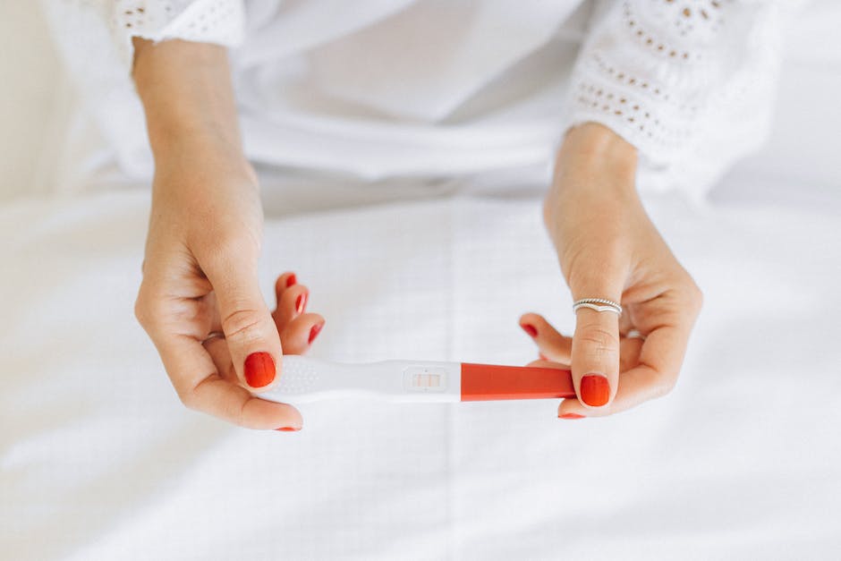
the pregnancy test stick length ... 13 cm
